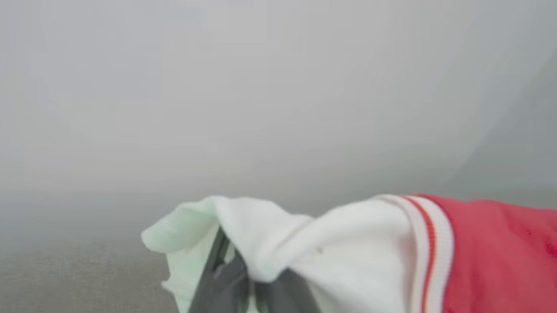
point (x=393, y=160) depth from viewpoint = 0.564 m.
camera depth of point (x=134, y=205) = 0.423 m.
point (x=48, y=65) z distance from camera = 0.288 m.
estimated depth of point (x=395, y=170) = 0.569 m.
point-to-point distance point (x=12, y=94)–point (x=134, y=205) = 0.184 m.
point (x=126, y=251) depth from viewpoint = 0.320 m.
camera depth of point (x=28, y=295) = 0.264 m.
point (x=12, y=94) range from camera = 0.292 m.
